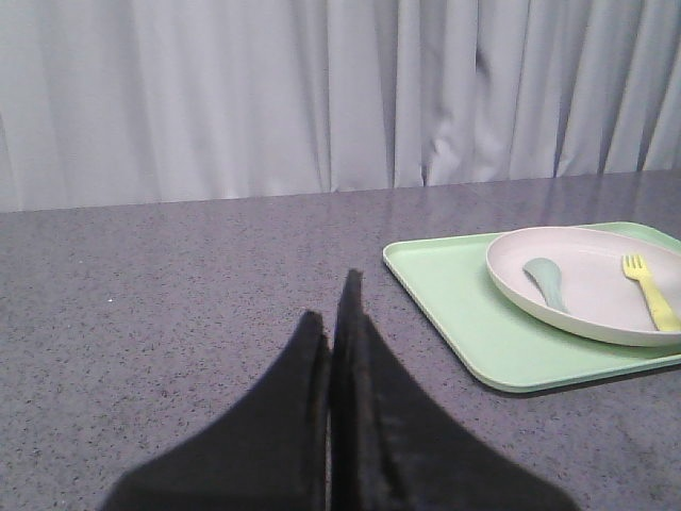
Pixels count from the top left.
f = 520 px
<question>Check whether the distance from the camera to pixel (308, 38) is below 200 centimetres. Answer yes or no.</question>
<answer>Yes.</answer>
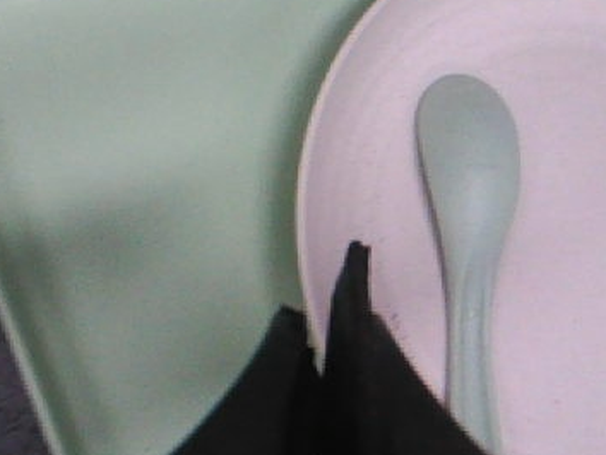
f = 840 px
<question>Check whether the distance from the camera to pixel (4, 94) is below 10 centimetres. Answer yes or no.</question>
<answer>No.</answer>
